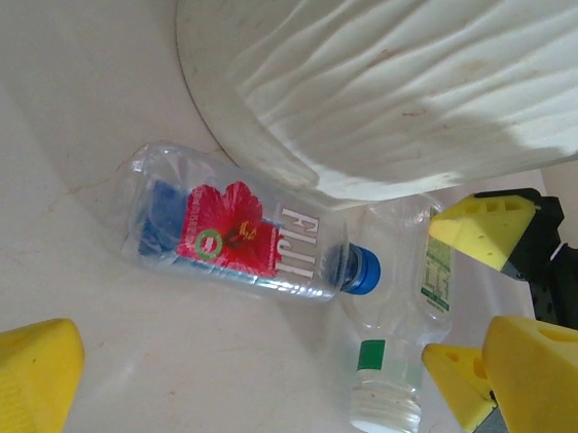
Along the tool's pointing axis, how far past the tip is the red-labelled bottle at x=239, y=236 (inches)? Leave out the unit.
3.4
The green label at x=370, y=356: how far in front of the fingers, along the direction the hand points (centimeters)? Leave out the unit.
11.1
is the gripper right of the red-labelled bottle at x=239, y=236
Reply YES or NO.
YES
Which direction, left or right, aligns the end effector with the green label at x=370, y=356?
right
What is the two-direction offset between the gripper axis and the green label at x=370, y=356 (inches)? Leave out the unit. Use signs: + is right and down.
[2.2, 5.1]
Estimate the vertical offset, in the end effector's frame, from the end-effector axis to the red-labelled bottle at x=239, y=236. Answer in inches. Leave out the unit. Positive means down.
1.0
